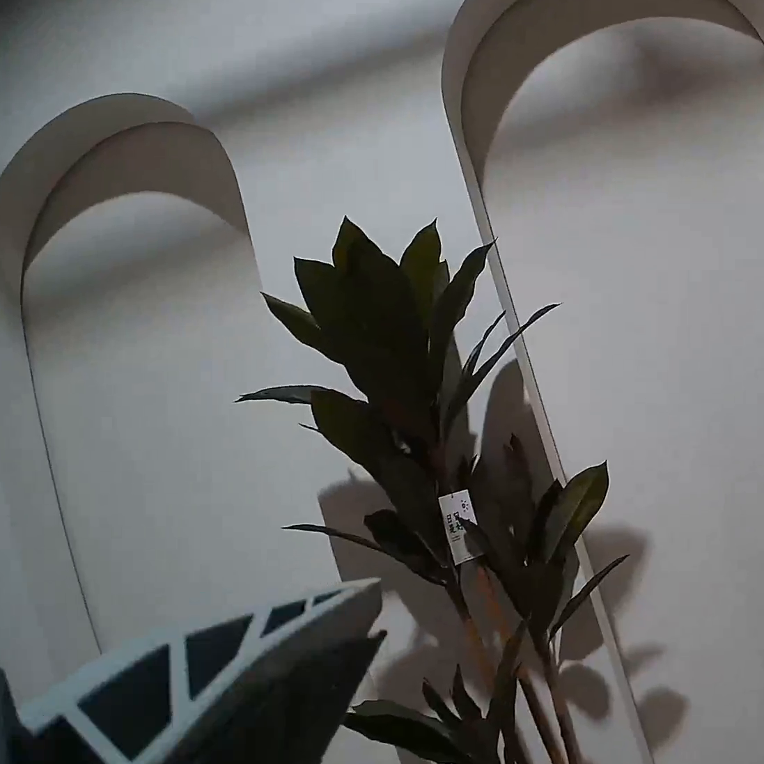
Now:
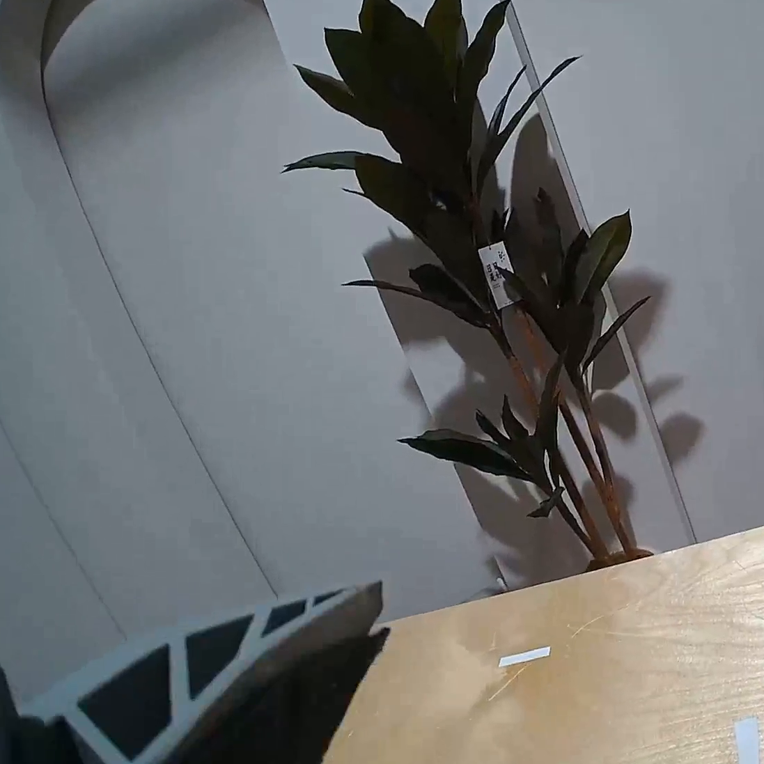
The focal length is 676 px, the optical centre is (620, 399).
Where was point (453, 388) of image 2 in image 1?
[400, 652]
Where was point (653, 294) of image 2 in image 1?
[632, 551]
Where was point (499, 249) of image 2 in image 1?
[463, 498]
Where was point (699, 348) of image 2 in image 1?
[684, 612]
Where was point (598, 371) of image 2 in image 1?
[567, 639]
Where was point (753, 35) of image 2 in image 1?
[735, 290]
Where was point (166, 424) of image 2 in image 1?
[84, 660]
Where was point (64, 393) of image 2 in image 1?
out of view
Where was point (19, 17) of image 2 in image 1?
[6, 213]
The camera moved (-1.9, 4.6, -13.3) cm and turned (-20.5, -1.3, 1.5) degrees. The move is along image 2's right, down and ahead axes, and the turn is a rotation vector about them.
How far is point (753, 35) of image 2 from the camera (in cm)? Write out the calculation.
In image 1: (735, 290)
Lens distortion: too large to triangulate
Depth by eye ~ 154.9 cm
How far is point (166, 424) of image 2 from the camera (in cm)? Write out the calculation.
In image 1: (84, 660)
Lens distortion: too large to triangulate
Depth by eye ~ 178.5 cm
